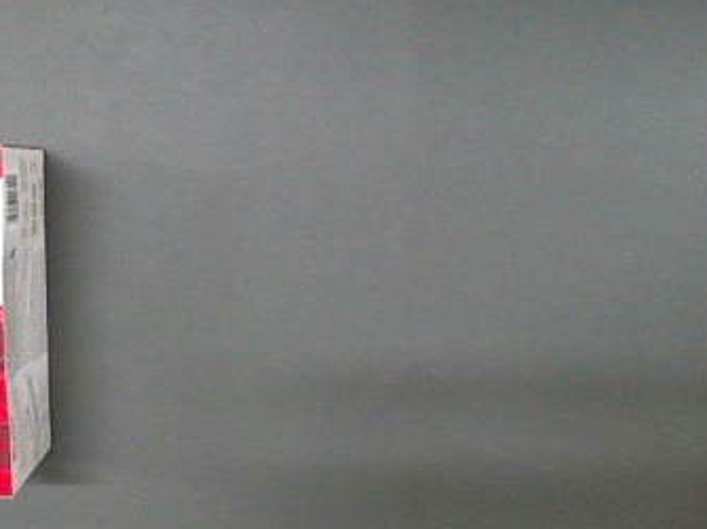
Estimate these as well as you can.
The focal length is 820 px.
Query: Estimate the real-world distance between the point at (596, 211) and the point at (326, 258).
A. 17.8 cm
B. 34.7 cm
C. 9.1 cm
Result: A.
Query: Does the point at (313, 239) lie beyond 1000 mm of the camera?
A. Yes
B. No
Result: B.
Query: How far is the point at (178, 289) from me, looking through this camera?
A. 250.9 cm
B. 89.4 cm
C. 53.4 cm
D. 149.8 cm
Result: C.
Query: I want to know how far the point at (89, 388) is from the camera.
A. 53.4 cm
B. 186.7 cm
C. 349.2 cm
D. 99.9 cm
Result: A.
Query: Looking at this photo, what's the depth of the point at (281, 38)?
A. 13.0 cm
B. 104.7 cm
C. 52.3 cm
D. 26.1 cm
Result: C.
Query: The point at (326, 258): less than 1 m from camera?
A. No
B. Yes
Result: B.
